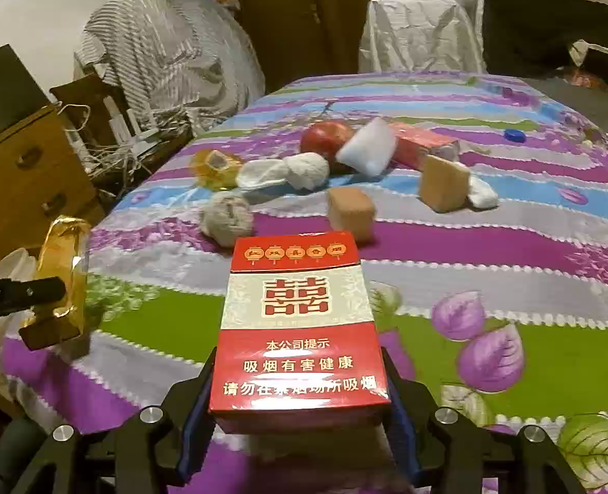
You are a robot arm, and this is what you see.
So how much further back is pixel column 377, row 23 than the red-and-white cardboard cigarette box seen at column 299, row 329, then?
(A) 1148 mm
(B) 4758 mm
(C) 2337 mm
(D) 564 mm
A
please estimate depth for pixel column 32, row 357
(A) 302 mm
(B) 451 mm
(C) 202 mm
C
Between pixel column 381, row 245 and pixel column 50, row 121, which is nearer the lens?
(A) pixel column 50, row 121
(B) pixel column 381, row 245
B
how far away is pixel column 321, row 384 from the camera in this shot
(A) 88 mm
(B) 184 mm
A
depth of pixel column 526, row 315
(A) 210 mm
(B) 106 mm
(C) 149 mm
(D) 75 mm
C
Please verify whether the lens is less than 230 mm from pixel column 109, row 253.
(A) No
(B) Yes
A
